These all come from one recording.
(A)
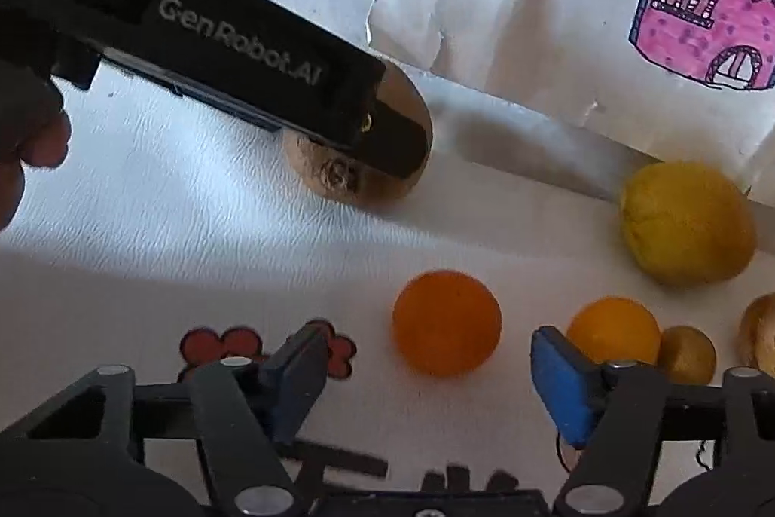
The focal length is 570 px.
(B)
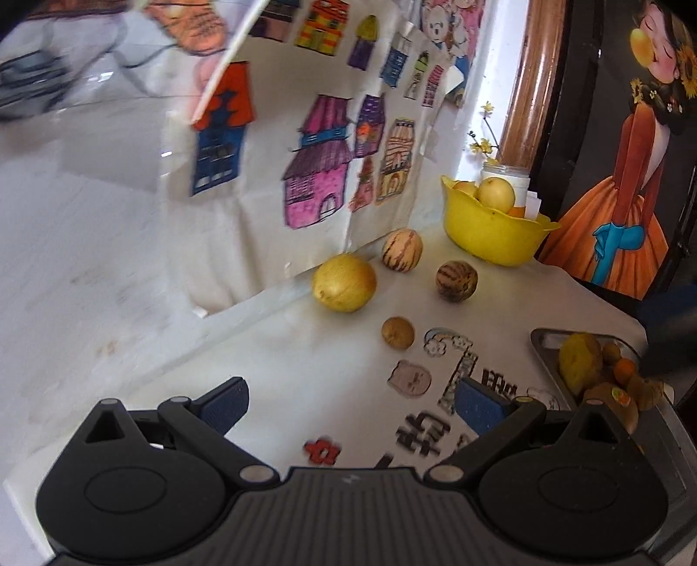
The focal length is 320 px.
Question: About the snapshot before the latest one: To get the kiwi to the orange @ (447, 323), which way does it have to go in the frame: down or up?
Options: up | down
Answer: down

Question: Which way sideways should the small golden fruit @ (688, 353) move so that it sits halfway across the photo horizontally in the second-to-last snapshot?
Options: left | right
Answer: left

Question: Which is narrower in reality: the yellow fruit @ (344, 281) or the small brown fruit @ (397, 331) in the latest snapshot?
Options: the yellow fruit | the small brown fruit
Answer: the small brown fruit

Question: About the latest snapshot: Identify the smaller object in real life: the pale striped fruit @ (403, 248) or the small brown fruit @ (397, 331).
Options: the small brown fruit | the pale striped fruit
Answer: the small brown fruit

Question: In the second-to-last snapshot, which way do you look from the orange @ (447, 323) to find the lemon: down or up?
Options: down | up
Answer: up

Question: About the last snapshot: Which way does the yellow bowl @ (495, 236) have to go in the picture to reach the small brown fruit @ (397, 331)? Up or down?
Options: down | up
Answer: down

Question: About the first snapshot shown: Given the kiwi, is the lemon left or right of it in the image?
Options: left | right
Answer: right

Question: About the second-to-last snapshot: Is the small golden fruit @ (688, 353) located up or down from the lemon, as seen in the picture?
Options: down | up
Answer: down

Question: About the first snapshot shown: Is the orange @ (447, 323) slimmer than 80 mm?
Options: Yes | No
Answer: Yes

